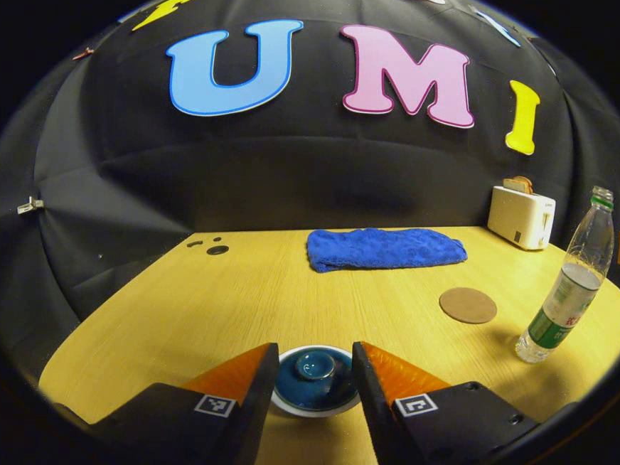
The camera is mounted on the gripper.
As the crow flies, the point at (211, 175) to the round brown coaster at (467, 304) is 23.8 inches.
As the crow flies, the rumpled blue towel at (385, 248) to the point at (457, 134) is 16.0 inches.
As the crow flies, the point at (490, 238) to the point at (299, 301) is 23.1 inches.
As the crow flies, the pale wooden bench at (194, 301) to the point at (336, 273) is 9.8 inches.
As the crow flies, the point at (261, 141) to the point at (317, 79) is 8.4 inches.
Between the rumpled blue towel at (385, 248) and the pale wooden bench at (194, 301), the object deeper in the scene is the rumpled blue towel.
